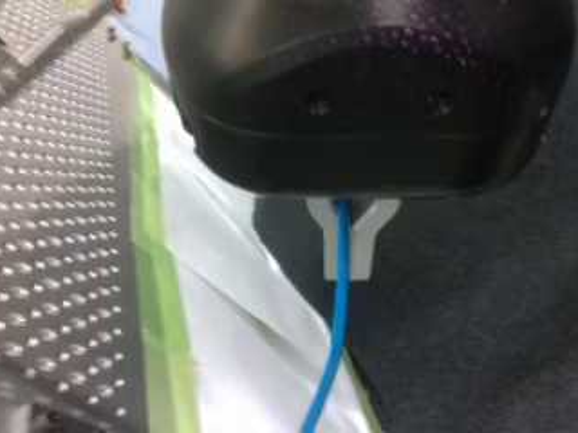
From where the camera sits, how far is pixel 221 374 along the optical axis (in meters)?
0.443

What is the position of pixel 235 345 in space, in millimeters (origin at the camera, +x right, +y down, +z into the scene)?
(-49, 119, 503)

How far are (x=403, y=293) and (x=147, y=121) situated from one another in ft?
1.441

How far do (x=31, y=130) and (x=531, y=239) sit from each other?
24.71 inches

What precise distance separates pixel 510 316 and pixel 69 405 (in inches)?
22.65

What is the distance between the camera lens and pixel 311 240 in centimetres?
87.9

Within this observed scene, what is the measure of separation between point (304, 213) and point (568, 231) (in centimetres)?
38.9

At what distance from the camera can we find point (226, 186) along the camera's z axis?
0.851 m

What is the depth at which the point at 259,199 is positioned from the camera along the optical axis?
0.938m

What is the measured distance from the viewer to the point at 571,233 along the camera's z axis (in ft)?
2.323

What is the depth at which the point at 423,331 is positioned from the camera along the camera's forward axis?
793mm

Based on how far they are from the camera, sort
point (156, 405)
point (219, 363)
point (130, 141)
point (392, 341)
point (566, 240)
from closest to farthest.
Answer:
point (156, 405), point (219, 363), point (130, 141), point (566, 240), point (392, 341)

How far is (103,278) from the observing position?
0.386m

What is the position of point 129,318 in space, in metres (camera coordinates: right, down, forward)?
(-0.110, 0.070, 0.381)

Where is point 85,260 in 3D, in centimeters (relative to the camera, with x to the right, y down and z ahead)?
(-13.9, 3.0, 38.1)

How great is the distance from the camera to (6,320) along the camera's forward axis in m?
0.286

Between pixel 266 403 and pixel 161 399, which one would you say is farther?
pixel 266 403

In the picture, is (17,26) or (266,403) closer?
(266,403)

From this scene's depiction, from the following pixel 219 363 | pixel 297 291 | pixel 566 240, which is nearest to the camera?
pixel 219 363

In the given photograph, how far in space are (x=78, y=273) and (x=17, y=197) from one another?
6.1 cm

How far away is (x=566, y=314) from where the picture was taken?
0.620 meters

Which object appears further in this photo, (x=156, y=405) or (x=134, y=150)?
(x=134, y=150)

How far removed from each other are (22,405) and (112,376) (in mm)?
71
